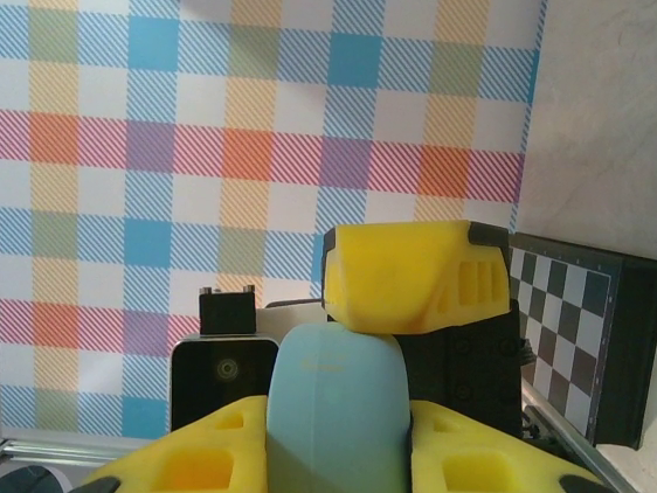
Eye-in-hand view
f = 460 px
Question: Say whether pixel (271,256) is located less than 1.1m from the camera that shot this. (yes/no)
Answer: yes

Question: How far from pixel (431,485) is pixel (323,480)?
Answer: 0.023m

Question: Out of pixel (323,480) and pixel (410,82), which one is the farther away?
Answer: pixel (410,82)

